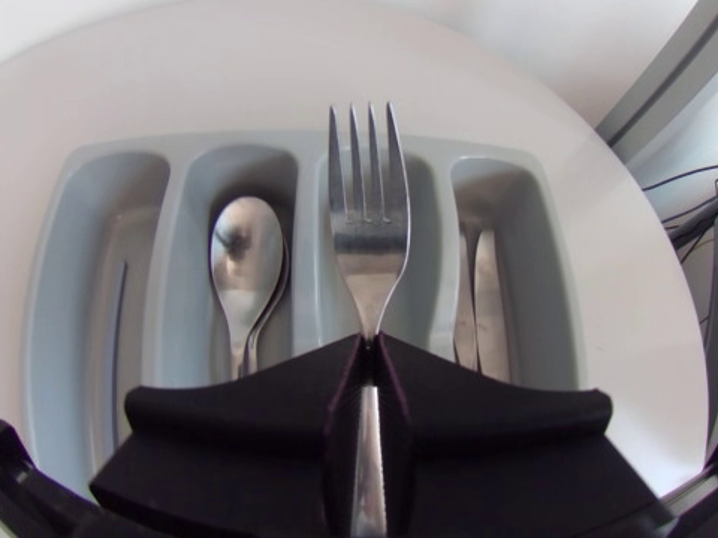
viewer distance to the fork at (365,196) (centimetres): 11.1
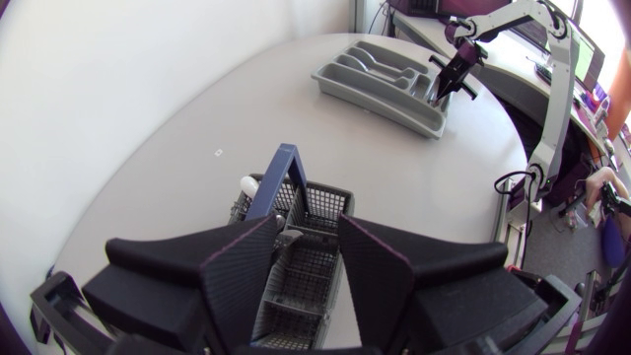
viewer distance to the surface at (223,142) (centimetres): 51.8
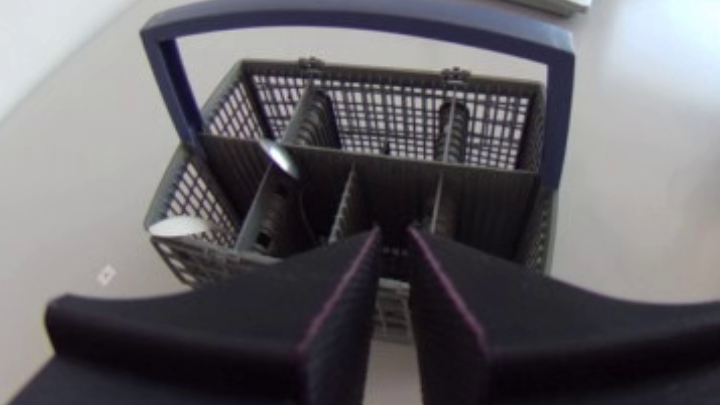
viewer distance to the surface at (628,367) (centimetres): 3.9
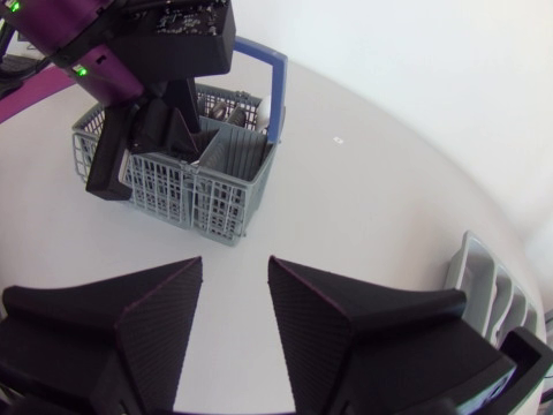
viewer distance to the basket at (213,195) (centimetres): 23.1
